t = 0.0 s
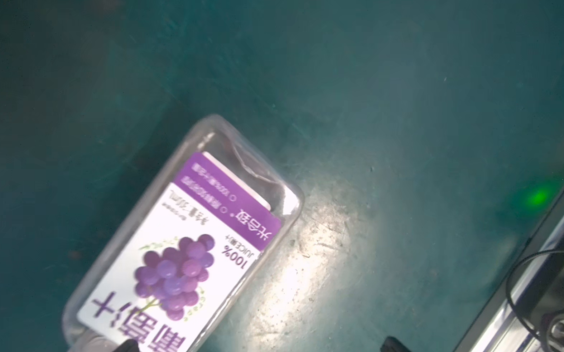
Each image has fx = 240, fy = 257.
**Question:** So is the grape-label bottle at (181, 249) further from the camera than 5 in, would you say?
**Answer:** No

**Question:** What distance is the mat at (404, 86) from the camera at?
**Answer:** 7 in

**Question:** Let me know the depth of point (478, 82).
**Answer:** 7 in

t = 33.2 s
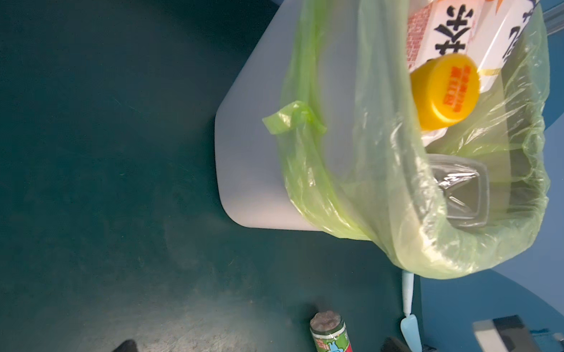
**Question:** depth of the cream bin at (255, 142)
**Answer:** 10 in

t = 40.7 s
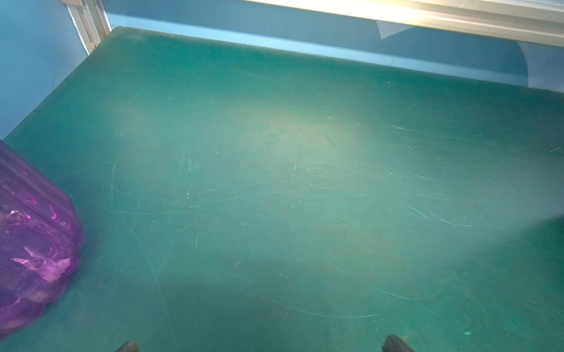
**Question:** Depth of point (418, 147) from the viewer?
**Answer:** 11 in

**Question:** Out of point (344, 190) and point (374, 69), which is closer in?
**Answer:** Point (344, 190)

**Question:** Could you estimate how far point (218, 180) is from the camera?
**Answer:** 8 in

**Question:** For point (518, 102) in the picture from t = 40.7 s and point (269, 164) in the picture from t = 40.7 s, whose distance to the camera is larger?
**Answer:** Point (518, 102) in the picture from t = 40.7 s

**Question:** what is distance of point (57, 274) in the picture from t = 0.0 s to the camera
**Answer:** 5 in

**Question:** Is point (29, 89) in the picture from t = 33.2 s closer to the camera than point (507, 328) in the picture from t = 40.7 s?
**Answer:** No

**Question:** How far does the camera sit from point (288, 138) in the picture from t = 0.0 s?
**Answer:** 6 in

